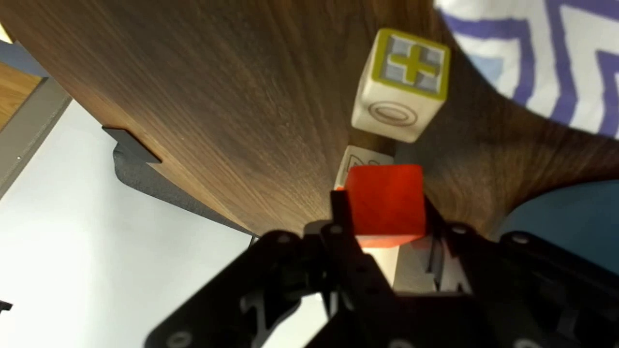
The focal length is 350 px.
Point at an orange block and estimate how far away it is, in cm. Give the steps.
Location: (383, 187)
Edge pixels: (351, 208), (423, 202)
Size in pixels = sqrt((423 - 351)**2 + (208 - 202)**2) = 72 px
True size ~ 3.1 cm
Depth = focal length * true size / size in pixels = 350 * 3.1 / 72 = 15.1 cm
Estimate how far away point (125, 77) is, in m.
0.227
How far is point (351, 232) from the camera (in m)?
0.125
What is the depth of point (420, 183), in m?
0.152
